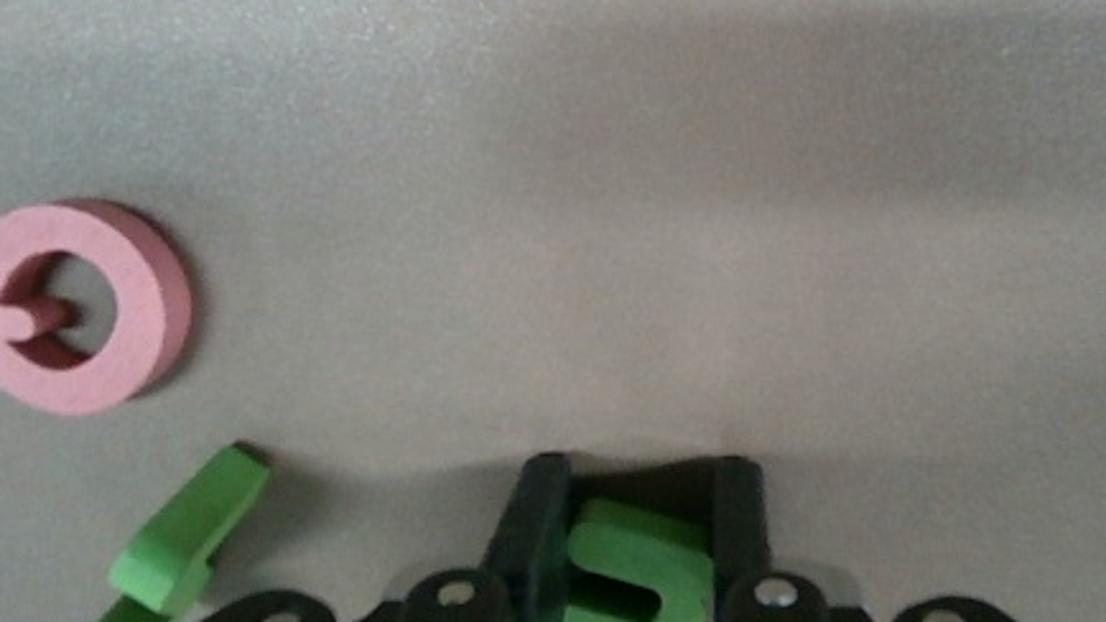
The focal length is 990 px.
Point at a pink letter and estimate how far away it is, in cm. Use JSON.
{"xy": [70, 307], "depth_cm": 15.5}
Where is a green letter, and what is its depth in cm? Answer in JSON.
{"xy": [640, 592], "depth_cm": 15.5}
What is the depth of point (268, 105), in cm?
15.0
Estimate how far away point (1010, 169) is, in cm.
15.1
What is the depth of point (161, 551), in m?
0.14
